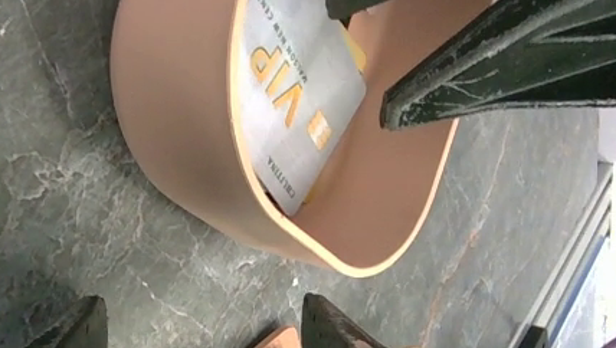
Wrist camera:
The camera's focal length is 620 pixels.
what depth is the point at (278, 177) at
Around 19 cm
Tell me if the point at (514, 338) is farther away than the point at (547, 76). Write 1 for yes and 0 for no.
1
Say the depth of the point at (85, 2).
Around 14 cm
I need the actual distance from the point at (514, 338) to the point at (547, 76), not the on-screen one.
Around 32 cm
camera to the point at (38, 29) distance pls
Around 13 cm
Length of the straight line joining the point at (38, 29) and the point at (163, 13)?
Around 3 cm
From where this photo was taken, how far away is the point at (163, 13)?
Around 12 cm
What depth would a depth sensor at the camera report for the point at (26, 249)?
Around 13 cm
